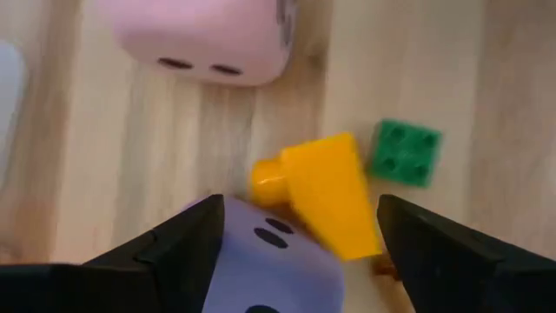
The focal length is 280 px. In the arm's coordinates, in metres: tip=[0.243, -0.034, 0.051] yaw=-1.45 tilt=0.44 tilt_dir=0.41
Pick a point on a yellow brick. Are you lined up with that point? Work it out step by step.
Yellow brick: at (326, 204)
Spot straight below the gripper: (309, 201)
Gap right in the image ≈ 0.009 m
Gap up in the image ≈ -0.002 m
Image right, in the arm's axes = (cos(yaw), sin(yaw)) = (cos(-1.45), sin(-1.45)) = (0.121, -0.993)
Image up, in the arm's axes = (-sin(yaw), cos(yaw)) = (0.993, 0.121)
Move = gap right × image right + gap up × image up = 0.009 × (0.121, -0.993) + (-0.002) × (0.993, 0.121) = (-0.001, -0.009) m
New position = tip + move = (0.243, -0.034) + (-0.001, -0.009) = (0.242, -0.043) m
Length of the move = √((-0.001)² + (-0.009)²) = 0.009 m
Lined up (within 0.02 m)? 0.009 < 0.02, so yes
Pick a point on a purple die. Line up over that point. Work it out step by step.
Purple die: at (270, 260)
Spot straight below the gripper: (309, 201)
Gap right in the image ≈ -0.012 m
Gap up in the image ≈ -0.018 m
Image right, in the arm's axes = (cos(yaw), sin(yaw)) = (cos(-1.45), sin(-1.45)) = (0.121, -0.993)
Image up, in the arm's axes = (-sin(yaw), cos(yaw)) = (0.993, 0.121)
Move = gap right × image right + gap up × image up = -0.012 × (0.121, -0.993) + (-0.018) × (0.993, 0.121) = (-0.019, 0.010) m
New position = tip + move = (0.243, -0.034) + (-0.019, 0.010) = (0.224, -0.024) m
Length of the move = √((-0.019)² + 0.010²) = 0.021 m
Lined up already (within 0.02 m)? 0.021 ≥ 0.02, so no
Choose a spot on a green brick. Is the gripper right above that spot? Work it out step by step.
Green brick: at (406, 152)
Spot straight below the gripper: (309, 201)
Gap right in the image ≈ 0.051 m
Gap up in the image ≈ 0.024 m
Image right, in the arm's axes = (cos(yaw), sin(yaw)) = (cos(-1.45), sin(-1.45)) = (0.121, -0.993)
Image up, in the arm's axes = (-sin(yaw), cos(yaw)) = (0.993, 0.121)
Move = gap right × image right + gap up × image up = 0.051 × (0.121, -0.993) + 0.024 × (0.993, 0.121) = (0.030, -0.048) m
New position = tip + move = (0.243, -0.034) + (0.030, -0.048) = (0.273, -0.082) m
Length of the move = √(0.030² + (-0.048)²) = 0.057 m
Lined up (within 0.02 m)? 0.057 ≥ 0.02, so no
